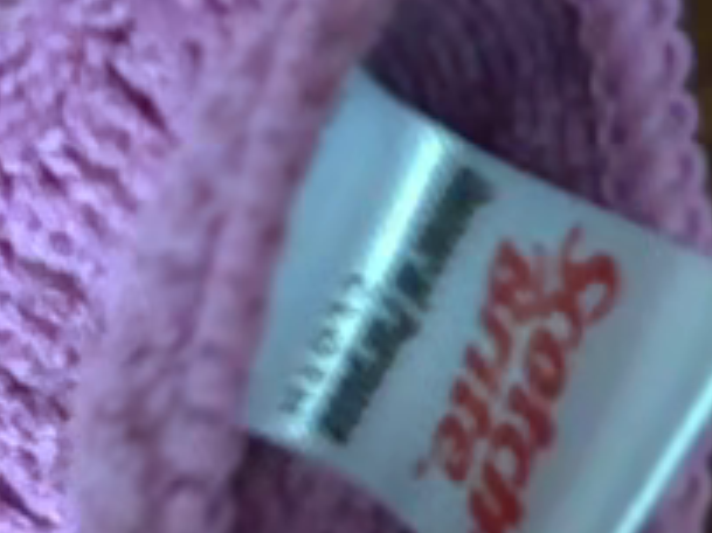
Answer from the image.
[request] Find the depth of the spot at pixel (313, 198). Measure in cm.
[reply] 7.6
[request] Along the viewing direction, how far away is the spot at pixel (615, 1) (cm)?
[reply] 7.2
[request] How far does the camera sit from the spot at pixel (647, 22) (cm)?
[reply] 7.2
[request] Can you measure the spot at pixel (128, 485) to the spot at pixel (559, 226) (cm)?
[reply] 3.1
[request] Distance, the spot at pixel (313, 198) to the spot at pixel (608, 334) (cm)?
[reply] 2.1
